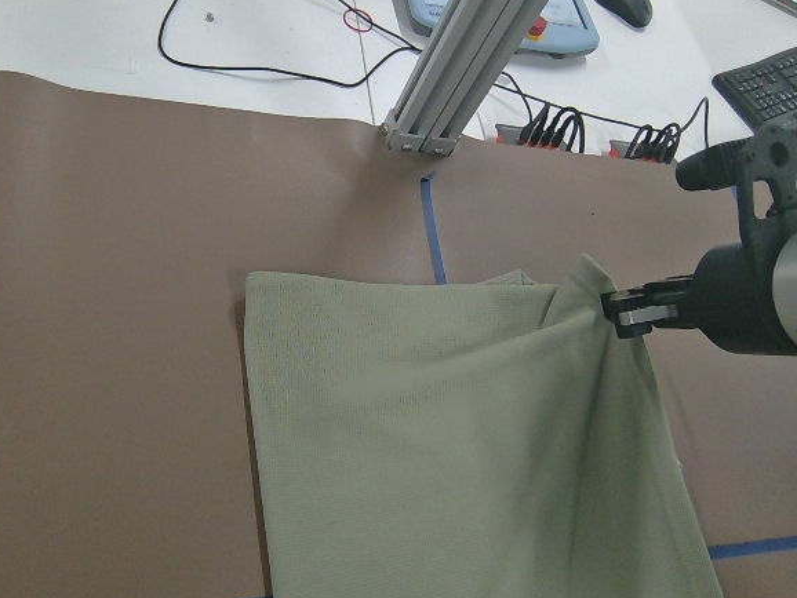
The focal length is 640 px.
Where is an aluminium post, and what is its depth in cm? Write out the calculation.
Pixel: (466, 48)
Edges: (439, 21), (507, 64)
Apparent size = √((507 - 439)² + (64 - 21)²) = 80 px
Real size ≈ 6.8 cm
Distance = focal length · real size / apparent size = 640 · 6.8 / 80 = 54.4 cm
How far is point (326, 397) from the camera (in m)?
0.471
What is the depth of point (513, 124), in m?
0.837
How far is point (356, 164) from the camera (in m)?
0.586
